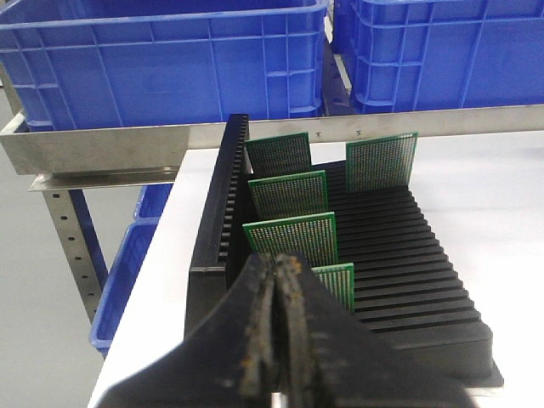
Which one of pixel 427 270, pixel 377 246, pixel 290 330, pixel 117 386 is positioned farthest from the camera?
pixel 377 246

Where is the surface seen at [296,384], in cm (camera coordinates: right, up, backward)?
(0.5, -4.0, -8.4)

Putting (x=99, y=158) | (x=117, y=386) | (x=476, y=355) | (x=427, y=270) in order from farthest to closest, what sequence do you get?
(x=99, y=158) > (x=427, y=270) > (x=476, y=355) > (x=117, y=386)

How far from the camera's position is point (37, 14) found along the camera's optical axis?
0.611m

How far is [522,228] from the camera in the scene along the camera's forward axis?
399 millimetres

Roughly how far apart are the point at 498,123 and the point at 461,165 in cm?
12.5

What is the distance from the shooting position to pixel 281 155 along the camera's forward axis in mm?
398

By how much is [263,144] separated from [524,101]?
1.345 feet

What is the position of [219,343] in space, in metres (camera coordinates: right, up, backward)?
(-0.009, -0.028, -0.073)

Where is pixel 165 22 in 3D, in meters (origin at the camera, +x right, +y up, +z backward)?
(-0.126, 0.190, -0.492)

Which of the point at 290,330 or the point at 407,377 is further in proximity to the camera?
the point at 290,330

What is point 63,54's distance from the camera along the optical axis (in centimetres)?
51.2

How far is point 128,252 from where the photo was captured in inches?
37.39

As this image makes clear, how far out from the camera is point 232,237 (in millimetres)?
264

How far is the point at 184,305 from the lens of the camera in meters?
0.339

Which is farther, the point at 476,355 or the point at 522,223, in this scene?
the point at 522,223

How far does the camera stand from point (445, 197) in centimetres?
45.3

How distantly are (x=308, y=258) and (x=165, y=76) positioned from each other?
0.346 metres

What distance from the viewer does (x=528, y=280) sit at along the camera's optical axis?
34.0 centimetres

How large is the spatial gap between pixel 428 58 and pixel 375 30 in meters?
0.082

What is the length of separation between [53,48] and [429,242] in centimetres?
47.3

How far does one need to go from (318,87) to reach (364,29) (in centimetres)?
9.3

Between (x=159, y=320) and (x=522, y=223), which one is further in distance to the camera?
(x=522, y=223)
